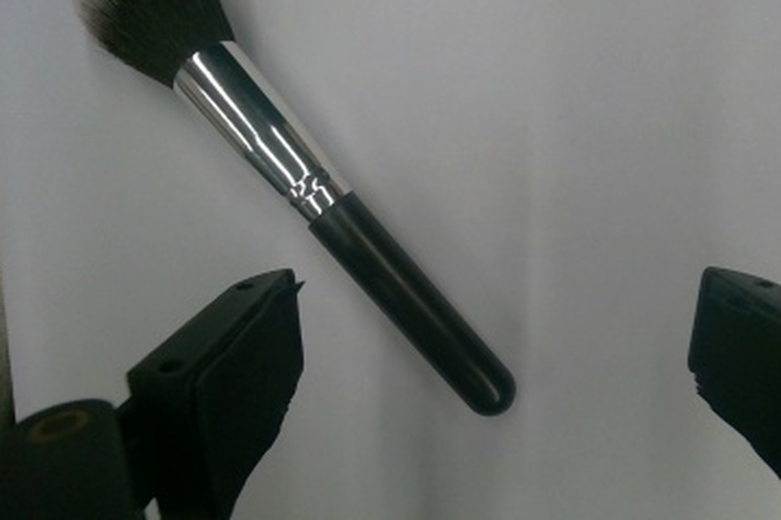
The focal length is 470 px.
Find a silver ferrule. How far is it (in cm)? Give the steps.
Pixel: (222, 83)
Opposite edges: (194, 56), (338, 200)
Apparent size = √((338 - 194)² + (200 - 56)²) = 204 px
Physical size ≈ 5.2 cm
Depth = focal length × physical size / apparent size = 470 × 5.2 / 204 = 12.0 cm
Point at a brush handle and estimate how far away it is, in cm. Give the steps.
Pixel: (346, 228)
Opposite edges: (330, 209), (505, 408)
Apparent size = √((505 - 330)² + (408 - 209)²) = 265 px
Physical size ≈ 7.8 cm
Depth = focal length × physical size / apparent size = 470 × 7.8 / 265 = 13.8 cm
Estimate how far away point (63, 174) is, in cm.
14.0
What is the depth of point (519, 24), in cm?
14.5
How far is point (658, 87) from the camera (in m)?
0.150
